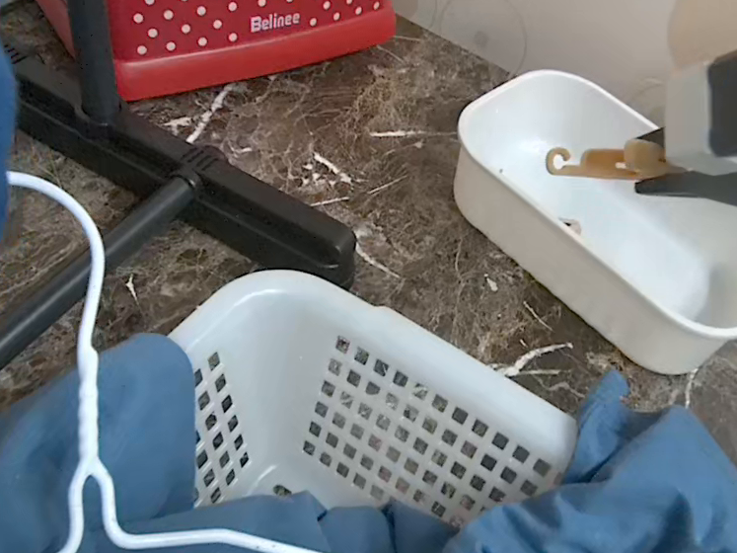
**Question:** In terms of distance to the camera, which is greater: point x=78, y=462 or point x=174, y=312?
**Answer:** point x=174, y=312

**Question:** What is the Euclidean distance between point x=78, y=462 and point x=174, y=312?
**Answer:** approximately 0.207 m

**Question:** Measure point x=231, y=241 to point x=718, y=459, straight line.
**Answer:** approximately 0.315 m

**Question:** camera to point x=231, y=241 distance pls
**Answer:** approximately 0.452 m

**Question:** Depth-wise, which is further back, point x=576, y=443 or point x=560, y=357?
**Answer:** point x=560, y=357

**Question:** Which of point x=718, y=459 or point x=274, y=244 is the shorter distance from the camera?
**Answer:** point x=718, y=459

